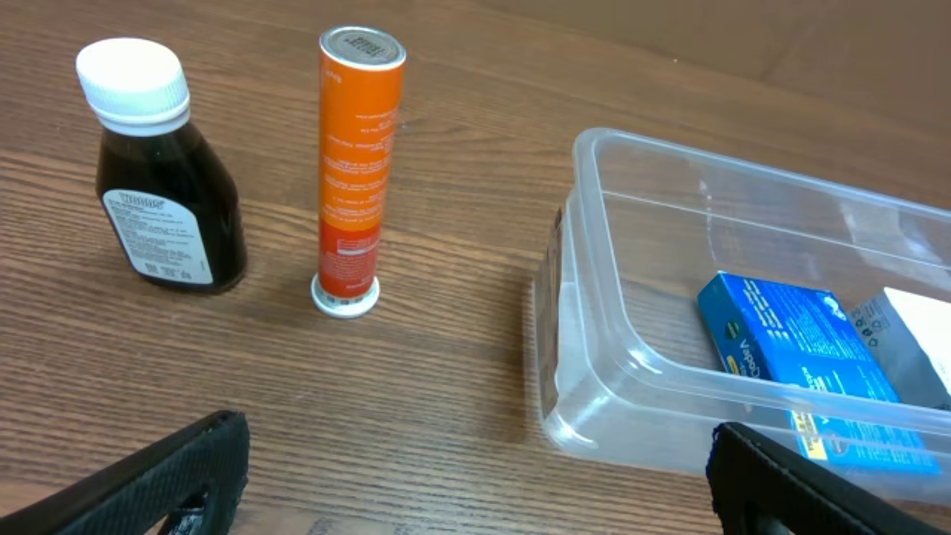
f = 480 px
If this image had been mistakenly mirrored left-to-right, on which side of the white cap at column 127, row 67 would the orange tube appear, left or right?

left

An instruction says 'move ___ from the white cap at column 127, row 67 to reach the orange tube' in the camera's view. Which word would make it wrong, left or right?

left

